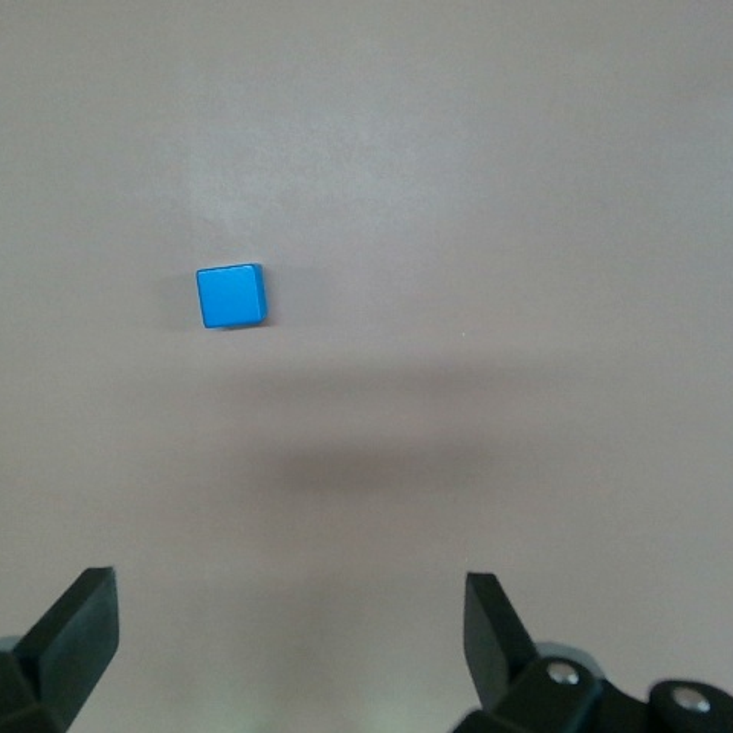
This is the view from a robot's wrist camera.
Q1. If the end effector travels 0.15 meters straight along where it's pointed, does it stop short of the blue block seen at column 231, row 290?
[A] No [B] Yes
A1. B

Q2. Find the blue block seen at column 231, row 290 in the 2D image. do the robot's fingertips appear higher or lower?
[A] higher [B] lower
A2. B

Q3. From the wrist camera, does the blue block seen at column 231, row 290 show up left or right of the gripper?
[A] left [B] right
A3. A

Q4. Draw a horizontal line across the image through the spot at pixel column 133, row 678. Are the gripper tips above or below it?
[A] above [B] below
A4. A

